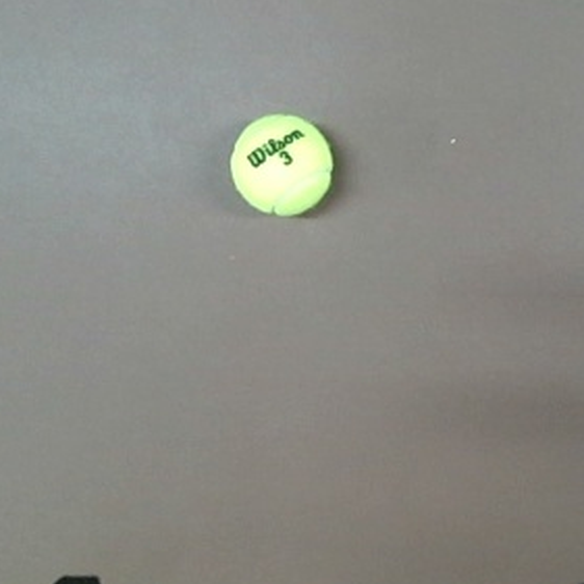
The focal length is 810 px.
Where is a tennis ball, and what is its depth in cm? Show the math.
Location: (281, 154)
Edges: (231, 165), (331, 165)
Size in the image = 331 - 231 = 100 px
Real size: about 6.6 cm
Depth = focal length * real size / size in the image = 810 * 6.6 / 100 = 53.5 cm
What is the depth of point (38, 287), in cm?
60.0
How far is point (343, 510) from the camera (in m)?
0.633
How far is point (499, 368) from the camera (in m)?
0.616
